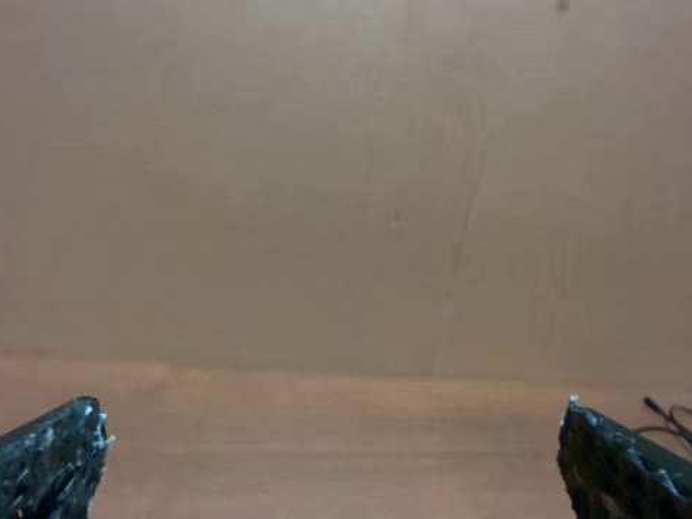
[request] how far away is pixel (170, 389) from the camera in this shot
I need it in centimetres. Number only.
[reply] 56.3
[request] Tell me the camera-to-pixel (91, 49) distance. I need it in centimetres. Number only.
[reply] 49.0
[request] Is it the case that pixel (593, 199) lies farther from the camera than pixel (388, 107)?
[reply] yes
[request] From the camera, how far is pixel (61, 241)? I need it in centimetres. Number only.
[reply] 54.5
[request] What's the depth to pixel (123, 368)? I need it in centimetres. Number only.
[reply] 58.7
